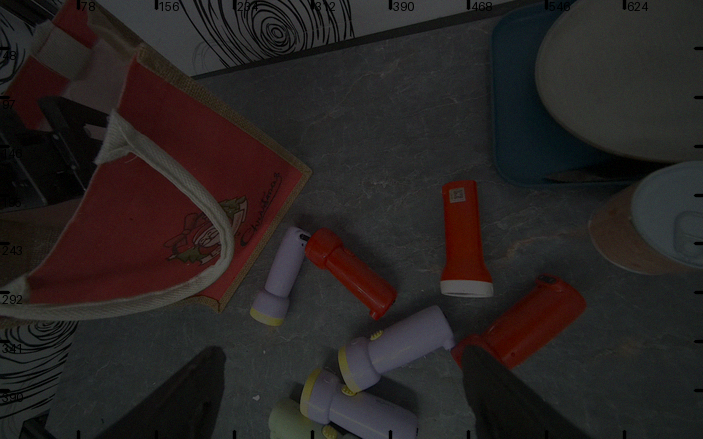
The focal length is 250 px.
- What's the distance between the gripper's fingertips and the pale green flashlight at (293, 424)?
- 9.9 inches.
